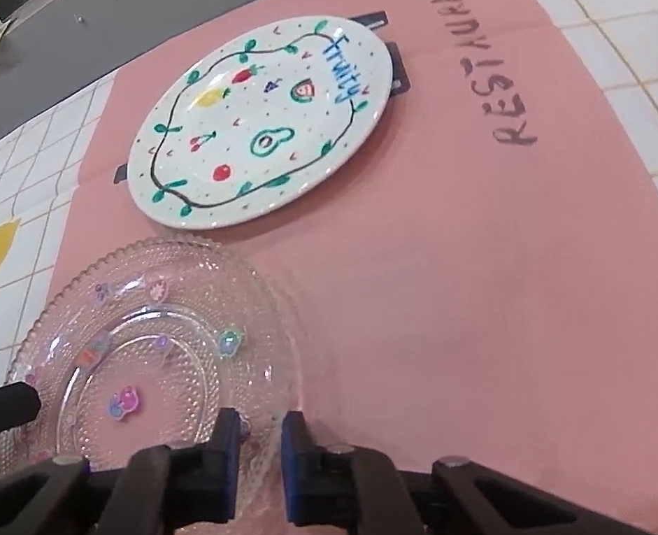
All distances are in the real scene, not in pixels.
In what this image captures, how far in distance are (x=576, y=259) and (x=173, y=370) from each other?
0.484ft

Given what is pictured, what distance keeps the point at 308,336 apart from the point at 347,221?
0.047 m

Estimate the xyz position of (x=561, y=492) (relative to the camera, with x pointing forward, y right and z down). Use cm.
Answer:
(12.2, 6.4, 5.9)

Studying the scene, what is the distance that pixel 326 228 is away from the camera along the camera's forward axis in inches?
7.82

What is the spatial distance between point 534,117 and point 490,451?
0.417 feet

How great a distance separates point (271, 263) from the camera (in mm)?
199

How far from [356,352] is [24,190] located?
28.5 cm

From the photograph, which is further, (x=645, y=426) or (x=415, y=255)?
(x=415, y=255)

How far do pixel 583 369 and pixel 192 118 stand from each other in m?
0.222

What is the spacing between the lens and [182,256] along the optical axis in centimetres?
21.2

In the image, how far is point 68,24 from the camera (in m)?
1.184

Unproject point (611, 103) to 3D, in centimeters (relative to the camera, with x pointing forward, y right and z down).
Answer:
(18.0, 11.4, -6.6)

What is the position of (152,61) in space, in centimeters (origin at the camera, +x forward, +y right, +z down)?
(34.7, -12.4, -15.3)

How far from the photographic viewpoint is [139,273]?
215 millimetres

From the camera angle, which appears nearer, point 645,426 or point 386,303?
point 645,426

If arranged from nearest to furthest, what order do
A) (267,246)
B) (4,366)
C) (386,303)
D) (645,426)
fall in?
(645,426) < (386,303) < (267,246) < (4,366)

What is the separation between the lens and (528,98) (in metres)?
0.196

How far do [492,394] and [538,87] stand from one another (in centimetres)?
12.9

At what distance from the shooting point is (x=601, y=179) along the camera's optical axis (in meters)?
0.166

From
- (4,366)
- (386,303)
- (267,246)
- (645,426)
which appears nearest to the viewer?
(645,426)

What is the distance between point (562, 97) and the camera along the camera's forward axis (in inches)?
7.49

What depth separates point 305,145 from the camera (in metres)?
0.221

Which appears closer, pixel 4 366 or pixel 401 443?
pixel 401 443
